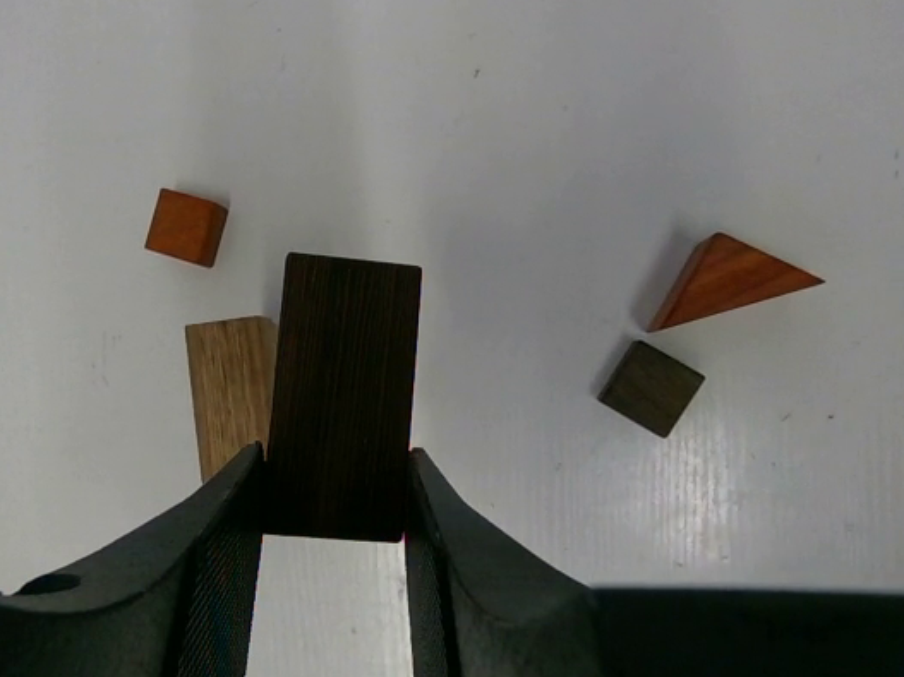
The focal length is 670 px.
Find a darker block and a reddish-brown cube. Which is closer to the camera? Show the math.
Darker block: pixel (347, 353), depth ≈ 14.2 cm
Reddish-brown cube: pixel (186, 225), depth ≈ 30.9 cm
Compare the depths: 14.2 < 30.9
Answer: darker block
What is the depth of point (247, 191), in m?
0.317
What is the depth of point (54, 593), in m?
0.071
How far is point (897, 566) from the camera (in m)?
0.266
